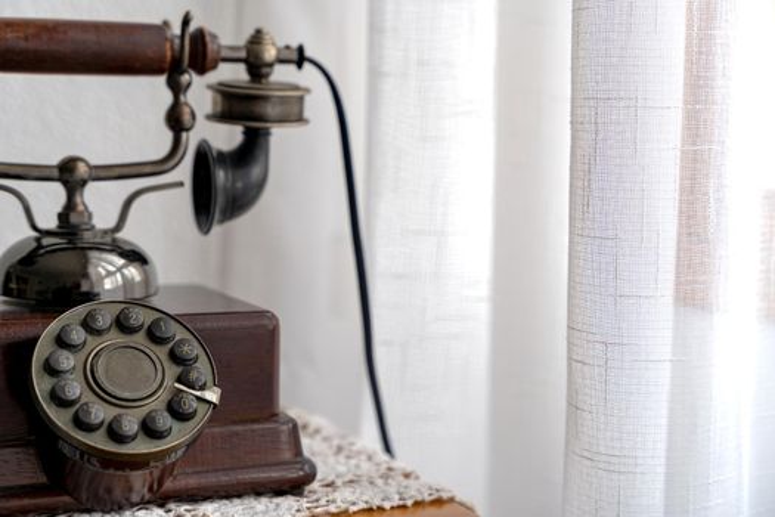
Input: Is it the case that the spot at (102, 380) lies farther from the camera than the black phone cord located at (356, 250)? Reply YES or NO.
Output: NO
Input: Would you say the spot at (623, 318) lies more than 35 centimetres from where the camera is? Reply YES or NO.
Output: YES
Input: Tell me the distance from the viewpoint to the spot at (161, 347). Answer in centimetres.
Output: I'd estimate 65 centimetres.
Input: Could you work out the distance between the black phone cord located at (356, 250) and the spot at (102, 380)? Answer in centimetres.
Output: Around 17 centimetres, point to point.
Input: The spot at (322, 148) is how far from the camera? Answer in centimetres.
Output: Maybe 88 centimetres.
